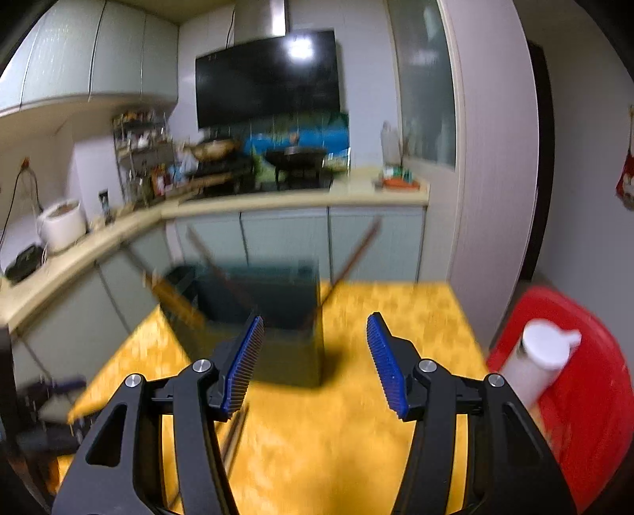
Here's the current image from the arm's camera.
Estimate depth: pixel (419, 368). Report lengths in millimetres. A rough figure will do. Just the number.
73
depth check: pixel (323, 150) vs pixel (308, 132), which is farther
pixel (308, 132)
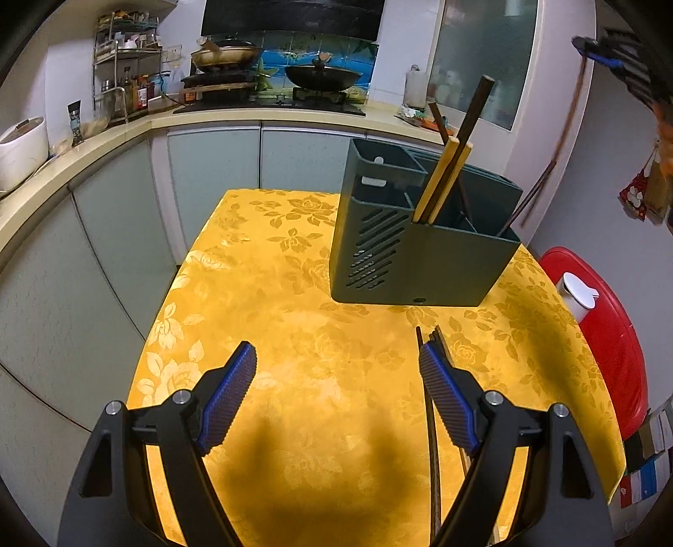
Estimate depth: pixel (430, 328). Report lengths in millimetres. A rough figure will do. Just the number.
284
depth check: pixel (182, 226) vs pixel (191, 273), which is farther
pixel (182, 226)
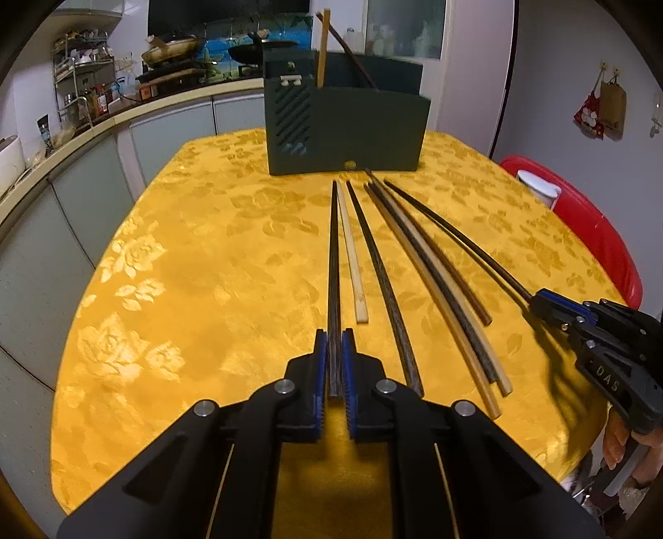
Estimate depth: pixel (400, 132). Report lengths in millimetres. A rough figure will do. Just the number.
287
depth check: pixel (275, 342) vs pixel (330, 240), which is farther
pixel (330, 240)
